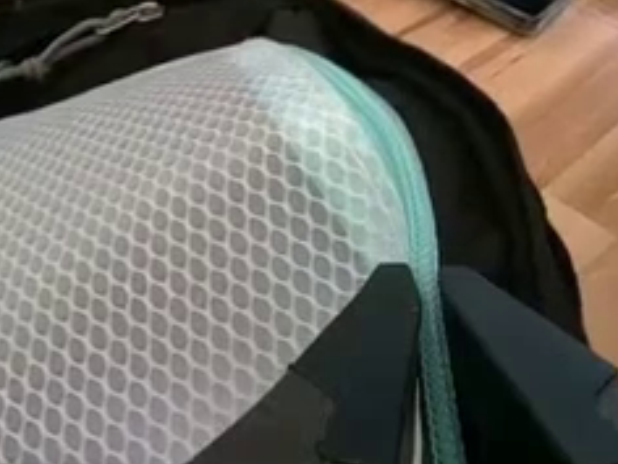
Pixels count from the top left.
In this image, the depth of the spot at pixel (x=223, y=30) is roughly 36.8 cm.
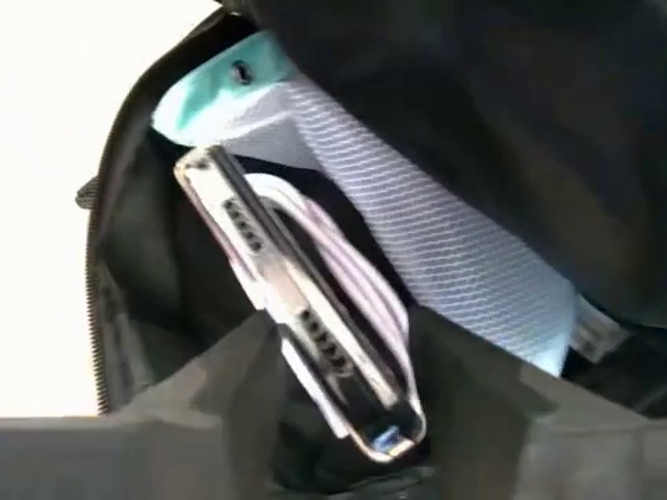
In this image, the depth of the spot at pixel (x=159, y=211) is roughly 19.7 cm.
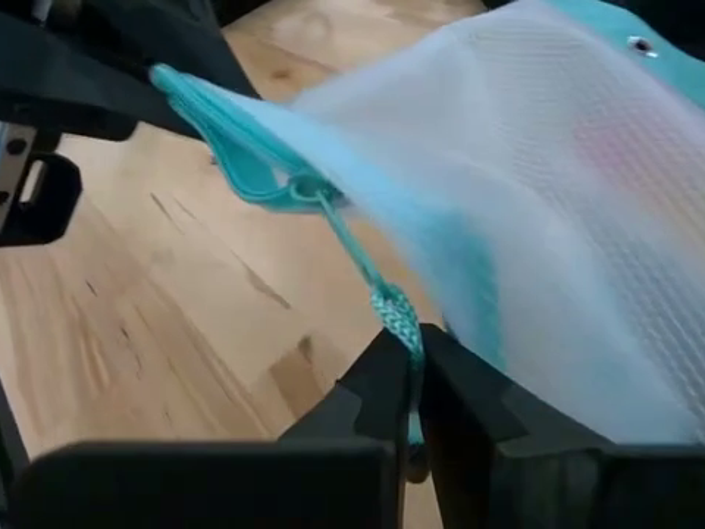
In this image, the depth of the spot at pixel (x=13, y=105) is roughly 13.4 cm.
